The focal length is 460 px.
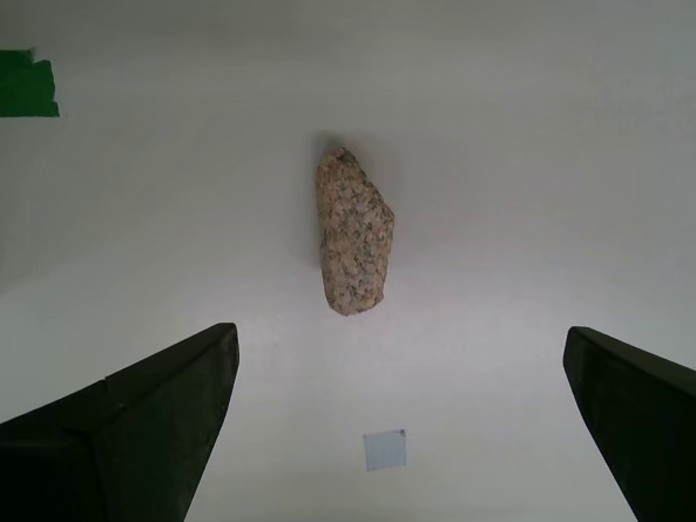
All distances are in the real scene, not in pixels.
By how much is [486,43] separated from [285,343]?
17.8 centimetres

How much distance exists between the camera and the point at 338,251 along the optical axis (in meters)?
0.204

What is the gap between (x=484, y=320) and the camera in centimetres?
25.2

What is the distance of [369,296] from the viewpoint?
0.198m

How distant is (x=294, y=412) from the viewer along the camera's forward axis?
26.0 cm

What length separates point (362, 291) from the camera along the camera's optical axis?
0.199 m

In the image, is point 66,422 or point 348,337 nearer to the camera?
point 66,422

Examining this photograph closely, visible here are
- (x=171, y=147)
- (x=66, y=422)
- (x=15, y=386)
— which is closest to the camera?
(x=66, y=422)

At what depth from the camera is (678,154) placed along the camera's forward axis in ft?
0.762

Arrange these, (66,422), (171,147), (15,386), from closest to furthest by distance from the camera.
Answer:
(66,422), (171,147), (15,386)

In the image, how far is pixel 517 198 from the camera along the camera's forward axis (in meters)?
0.232

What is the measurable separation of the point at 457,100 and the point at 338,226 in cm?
8.4

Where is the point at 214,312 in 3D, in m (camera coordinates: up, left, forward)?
(-0.027, 0.068, 0.238)

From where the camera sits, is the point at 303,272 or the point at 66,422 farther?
the point at 303,272

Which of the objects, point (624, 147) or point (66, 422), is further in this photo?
point (624, 147)

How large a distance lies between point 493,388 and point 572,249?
9.2 centimetres

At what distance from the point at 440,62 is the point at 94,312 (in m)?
0.207

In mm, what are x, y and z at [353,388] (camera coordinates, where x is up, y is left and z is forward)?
(-73, -4, 259)

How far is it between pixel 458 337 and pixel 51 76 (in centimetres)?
23.1

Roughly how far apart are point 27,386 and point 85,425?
225mm

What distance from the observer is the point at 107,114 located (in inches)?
8.05

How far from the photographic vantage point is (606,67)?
0.216 metres

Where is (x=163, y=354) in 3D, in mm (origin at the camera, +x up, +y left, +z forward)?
(-18, 35, 88)
